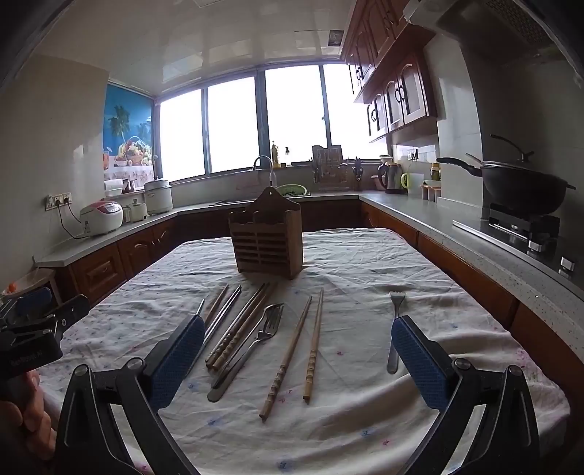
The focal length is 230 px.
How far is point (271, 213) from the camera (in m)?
0.48
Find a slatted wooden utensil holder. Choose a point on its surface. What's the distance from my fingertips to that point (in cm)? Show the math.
Where the fingertips would meet: pixel (298, 313), depth ≈ 12.9 cm
Slatted wooden utensil holder: pixel (266, 233), depth ≈ 44.7 cm
Forward = object depth − fingertip depth = 44.7 − 12.9 = 31.8 cm
Right of the fingertips ≈ -6.1 cm
Down from the fingertips ≈ -7.2 cm
Distance = √(forward² + right² + down²) = √(31.8² + (-6.1)² + (-7.2)²) = 33.2 cm
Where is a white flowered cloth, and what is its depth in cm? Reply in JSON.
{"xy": [365, 419], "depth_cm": 15.0}
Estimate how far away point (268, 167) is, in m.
2.06
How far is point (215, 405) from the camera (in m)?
0.18
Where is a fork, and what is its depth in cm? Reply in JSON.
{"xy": [272, 312], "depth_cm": 34.3}
